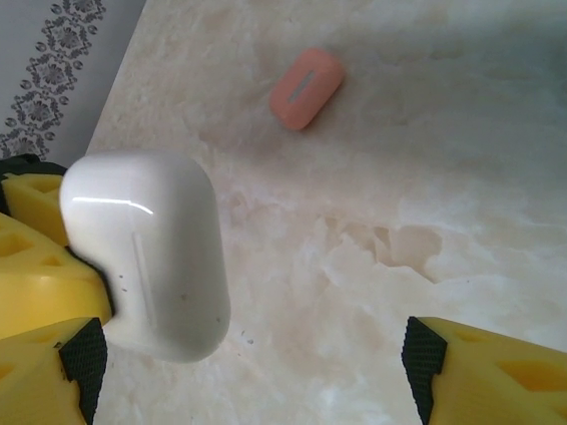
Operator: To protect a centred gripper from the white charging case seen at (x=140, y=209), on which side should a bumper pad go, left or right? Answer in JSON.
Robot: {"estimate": "left"}
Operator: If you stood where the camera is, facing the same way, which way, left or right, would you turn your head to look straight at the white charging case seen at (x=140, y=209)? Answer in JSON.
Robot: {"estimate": "left"}
